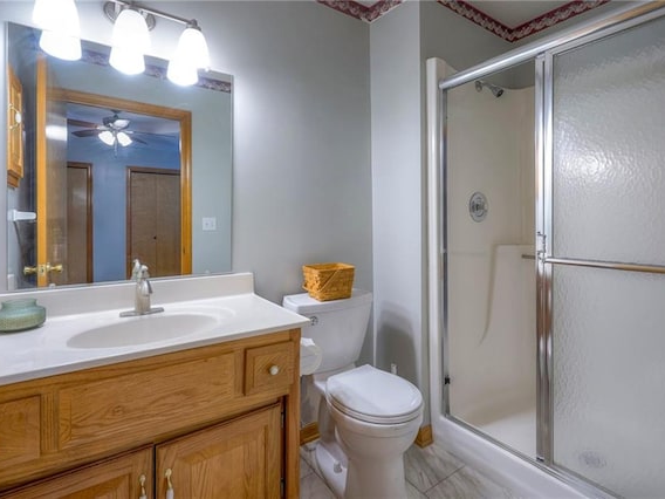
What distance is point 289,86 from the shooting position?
5.72ft

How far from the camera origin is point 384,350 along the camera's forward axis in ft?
6.55

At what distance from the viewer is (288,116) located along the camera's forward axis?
1743mm

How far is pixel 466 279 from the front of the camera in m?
1.94

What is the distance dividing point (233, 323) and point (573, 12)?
244 cm

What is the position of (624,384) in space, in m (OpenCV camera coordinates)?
(1.19, 0.55, 1.42)

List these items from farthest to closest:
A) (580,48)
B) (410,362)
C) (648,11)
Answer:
(410,362) > (580,48) > (648,11)

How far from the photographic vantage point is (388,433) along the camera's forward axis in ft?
4.08

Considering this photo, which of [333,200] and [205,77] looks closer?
[205,77]

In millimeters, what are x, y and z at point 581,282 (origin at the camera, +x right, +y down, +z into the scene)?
(1024, 137, 1435)

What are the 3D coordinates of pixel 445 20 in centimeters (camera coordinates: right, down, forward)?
(59, -119, 183)

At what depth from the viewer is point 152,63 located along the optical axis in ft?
4.64

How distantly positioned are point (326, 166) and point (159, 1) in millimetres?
954

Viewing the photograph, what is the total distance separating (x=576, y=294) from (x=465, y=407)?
2.74ft

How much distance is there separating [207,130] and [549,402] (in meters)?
1.83

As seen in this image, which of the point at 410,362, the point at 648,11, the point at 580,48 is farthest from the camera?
the point at 410,362

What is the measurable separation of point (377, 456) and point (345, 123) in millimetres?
1578

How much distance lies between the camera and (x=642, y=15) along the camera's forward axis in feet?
3.68

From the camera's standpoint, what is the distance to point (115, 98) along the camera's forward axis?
4.45 ft

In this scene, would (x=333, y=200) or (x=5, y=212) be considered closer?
(x=5, y=212)

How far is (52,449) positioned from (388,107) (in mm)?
1902

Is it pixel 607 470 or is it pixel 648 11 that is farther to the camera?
pixel 607 470

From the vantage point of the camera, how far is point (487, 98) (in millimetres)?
2049
